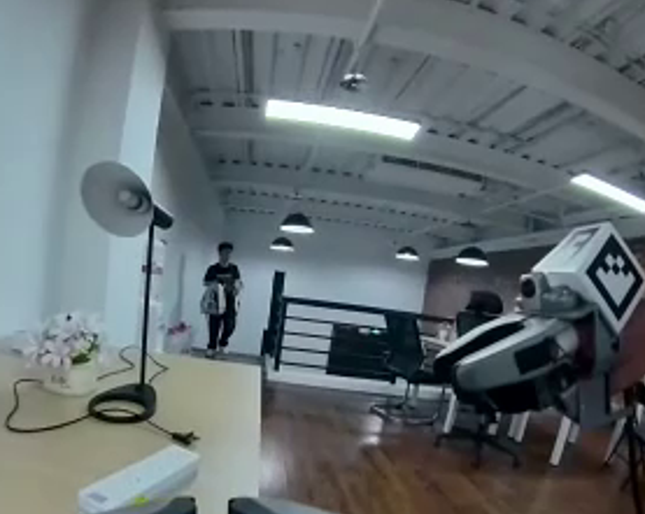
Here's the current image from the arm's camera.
How far off is the strip @ (x=136, y=480) from whoever took this picture, in mm? Format: JSON
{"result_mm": 322}

Work out how far the surface at (x=213, y=482) is from the strip @ (x=136, y=480). (Unit: mm) Format: JSON
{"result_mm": 130}

What is the distance between the camera and the surface at (x=282, y=205), in mm? Format: JSON
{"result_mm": 4995}

What is the depth value of the surface at (x=243, y=226), in mm? Format: JSON
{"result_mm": 4882}

Tell me the distance from the viewpoint to the surface at (x=91, y=396). (Unit: mm) Format: JSON
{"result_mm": 583}

